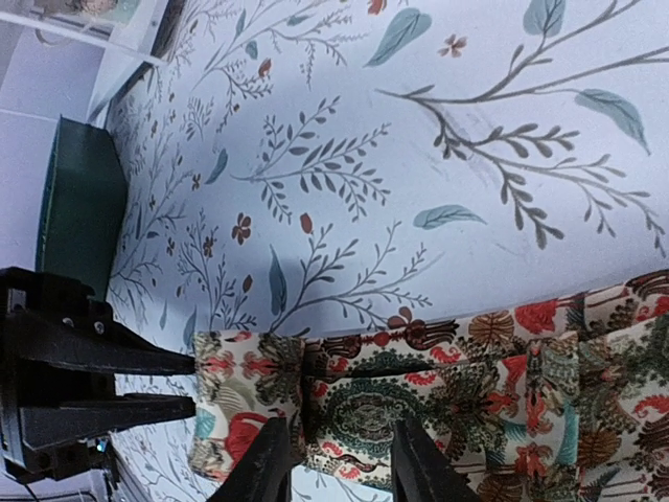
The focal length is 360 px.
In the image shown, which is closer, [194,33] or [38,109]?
[194,33]

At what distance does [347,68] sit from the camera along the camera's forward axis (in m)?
0.14

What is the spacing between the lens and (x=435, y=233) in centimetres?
11.3

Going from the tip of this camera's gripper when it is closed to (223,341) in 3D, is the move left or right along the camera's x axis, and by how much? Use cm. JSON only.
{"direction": "left", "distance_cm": 3.8}

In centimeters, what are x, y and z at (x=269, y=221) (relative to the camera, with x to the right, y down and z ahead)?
(-3.2, -1.3, 16.8)

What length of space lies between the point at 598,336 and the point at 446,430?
2.00 inches

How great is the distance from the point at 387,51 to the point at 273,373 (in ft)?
0.43

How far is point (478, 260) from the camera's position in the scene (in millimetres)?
103

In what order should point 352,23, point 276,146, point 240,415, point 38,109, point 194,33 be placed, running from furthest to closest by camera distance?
point 38,109 > point 194,33 > point 276,146 > point 352,23 > point 240,415

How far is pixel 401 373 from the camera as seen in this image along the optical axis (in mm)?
113

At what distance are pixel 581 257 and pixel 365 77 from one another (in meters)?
0.11

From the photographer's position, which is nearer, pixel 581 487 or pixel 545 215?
pixel 581 487

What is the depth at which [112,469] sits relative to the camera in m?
0.36

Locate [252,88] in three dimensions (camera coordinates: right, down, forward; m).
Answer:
(-0.049, -0.093, 0.190)

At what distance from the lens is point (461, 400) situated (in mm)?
92

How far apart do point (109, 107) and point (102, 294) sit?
1.070ft

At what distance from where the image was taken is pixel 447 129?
112mm

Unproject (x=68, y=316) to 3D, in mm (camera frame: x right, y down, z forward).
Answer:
(-137, 35, 145)

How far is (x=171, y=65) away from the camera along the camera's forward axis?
0.29m

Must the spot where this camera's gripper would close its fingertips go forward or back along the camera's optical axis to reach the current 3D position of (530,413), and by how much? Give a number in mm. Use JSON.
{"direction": "back", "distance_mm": 24}

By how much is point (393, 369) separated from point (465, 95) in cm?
9.6

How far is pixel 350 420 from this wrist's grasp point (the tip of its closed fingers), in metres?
0.03

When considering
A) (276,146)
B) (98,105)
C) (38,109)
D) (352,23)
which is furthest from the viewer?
(38,109)

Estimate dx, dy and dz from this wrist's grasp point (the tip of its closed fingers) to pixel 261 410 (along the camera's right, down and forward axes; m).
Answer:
(-0.025, 0.000, 0.012)

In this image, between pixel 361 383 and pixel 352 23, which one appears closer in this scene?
pixel 361 383

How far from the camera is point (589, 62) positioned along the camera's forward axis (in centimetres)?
8.0

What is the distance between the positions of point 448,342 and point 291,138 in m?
0.12
